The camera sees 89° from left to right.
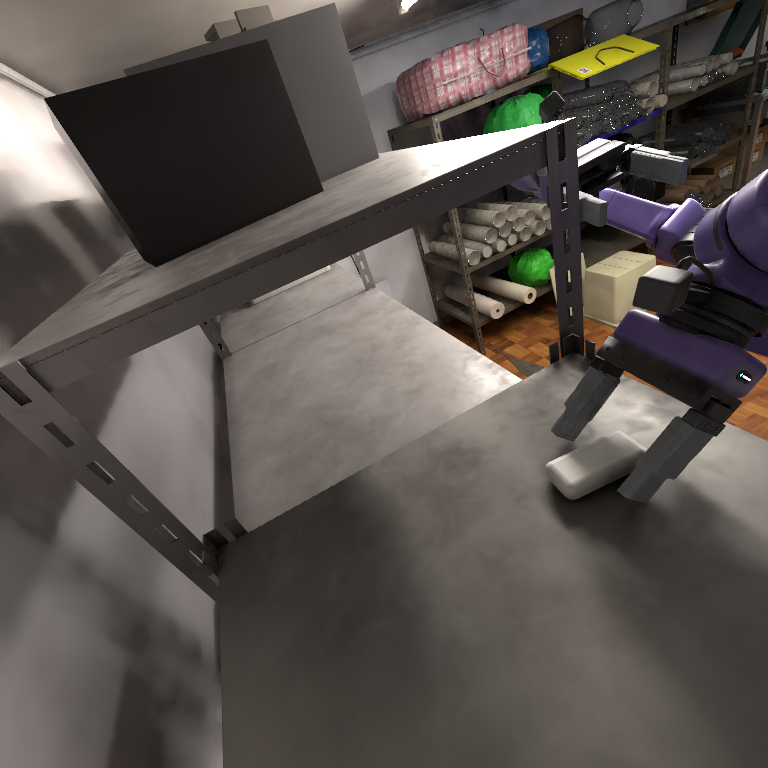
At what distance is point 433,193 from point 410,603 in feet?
1.21

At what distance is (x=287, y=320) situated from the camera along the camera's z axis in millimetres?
1396

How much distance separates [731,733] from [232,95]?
0.72 metres

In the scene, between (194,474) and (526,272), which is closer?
(194,474)

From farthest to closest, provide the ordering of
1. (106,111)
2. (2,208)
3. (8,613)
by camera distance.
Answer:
1. (2,208)
2. (106,111)
3. (8,613)

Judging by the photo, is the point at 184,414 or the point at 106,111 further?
the point at 184,414

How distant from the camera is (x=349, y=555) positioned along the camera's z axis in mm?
373

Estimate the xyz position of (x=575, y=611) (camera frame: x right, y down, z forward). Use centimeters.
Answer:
(13.8, 16.3, 27.8)

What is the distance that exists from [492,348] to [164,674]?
2.74 m

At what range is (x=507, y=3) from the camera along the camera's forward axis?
8.296ft

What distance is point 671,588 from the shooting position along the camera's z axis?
0.889 ft

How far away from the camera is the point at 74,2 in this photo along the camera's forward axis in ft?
2.59

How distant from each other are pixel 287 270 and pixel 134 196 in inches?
10.18

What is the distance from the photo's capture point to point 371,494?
0.42m

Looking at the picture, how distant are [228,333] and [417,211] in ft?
4.21

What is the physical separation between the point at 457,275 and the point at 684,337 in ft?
10.26

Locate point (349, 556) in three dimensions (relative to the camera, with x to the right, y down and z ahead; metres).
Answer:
(-0.033, 0.166, 0.372)

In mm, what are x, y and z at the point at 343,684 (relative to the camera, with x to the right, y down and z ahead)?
(-30, 223, 287)

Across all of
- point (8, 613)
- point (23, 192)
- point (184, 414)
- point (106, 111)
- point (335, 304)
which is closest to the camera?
point (8, 613)

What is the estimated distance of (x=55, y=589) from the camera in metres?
0.36

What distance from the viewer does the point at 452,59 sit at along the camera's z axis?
1979mm

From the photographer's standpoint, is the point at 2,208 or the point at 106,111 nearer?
the point at 106,111

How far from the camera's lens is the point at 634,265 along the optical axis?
98.56 inches
